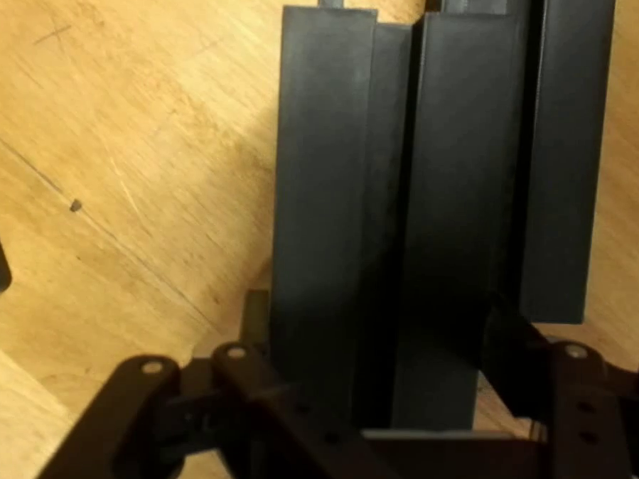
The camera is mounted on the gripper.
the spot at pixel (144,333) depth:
23.7 cm.
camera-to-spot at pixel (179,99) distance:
22.5 cm.
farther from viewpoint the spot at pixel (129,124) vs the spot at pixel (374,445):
The spot at pixel (129,124).
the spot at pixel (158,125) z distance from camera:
22.6 cm.
